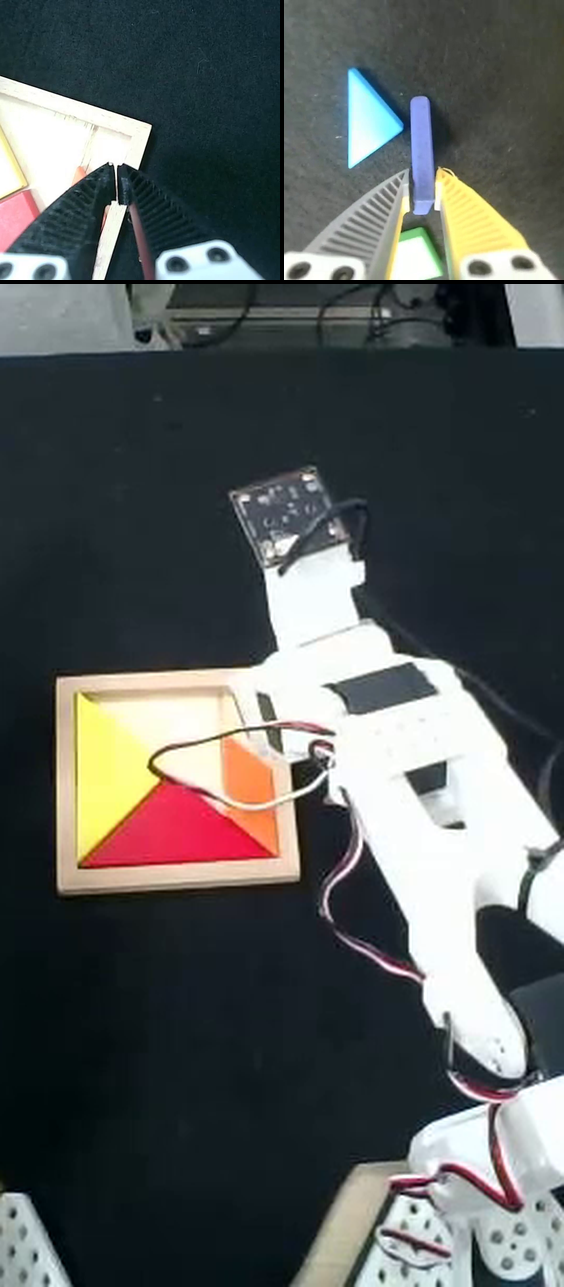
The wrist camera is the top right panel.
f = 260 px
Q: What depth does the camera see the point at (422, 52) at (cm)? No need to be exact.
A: It's about 11 cm away.
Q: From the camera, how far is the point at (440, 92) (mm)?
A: 118 mm or so.
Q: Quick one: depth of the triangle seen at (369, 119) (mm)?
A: About 118 mm.
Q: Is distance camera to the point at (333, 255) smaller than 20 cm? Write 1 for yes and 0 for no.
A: 1
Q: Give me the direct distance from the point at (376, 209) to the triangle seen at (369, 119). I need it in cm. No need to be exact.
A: My estimate is 4 cm.
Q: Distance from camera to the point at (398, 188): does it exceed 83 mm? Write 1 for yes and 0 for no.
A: 1
